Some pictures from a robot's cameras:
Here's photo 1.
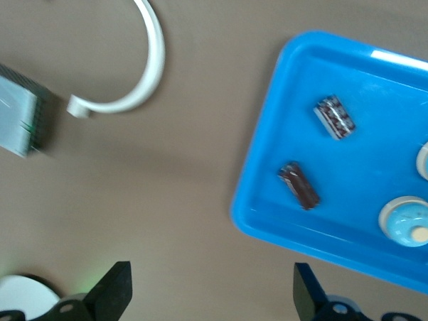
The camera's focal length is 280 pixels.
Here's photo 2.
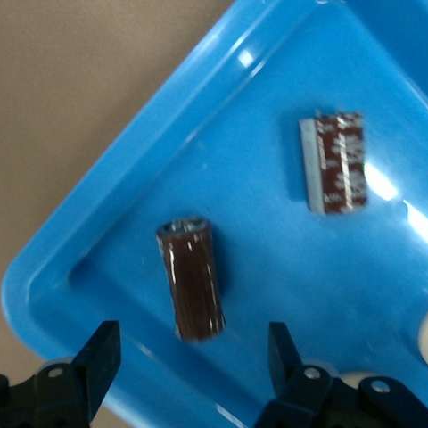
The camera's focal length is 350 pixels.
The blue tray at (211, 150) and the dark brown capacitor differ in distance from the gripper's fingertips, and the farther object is the blue tray.
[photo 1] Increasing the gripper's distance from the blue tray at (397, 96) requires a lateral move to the left.
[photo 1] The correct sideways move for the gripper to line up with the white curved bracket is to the left.
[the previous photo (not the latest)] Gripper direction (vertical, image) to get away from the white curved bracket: down.
